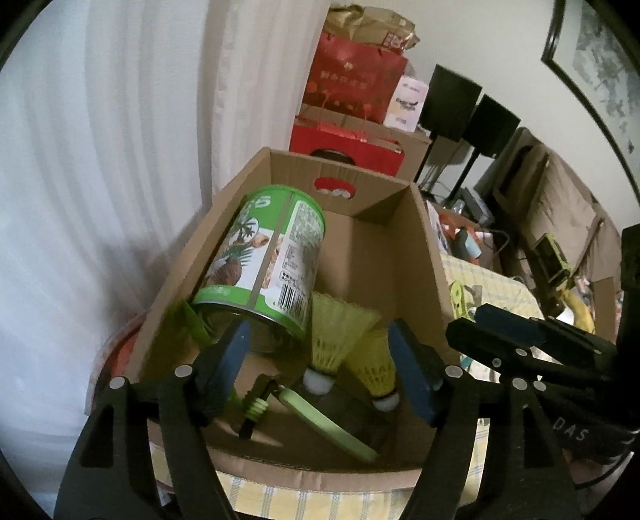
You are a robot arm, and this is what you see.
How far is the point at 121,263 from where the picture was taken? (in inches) 10.8 inches
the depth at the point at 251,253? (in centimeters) 18.1 centimeters
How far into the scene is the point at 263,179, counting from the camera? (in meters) 0.325 meters
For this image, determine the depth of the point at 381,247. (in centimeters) 36.2 centimeters
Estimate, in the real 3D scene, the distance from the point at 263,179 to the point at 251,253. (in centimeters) 18.1 centimeters
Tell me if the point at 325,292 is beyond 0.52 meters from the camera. no
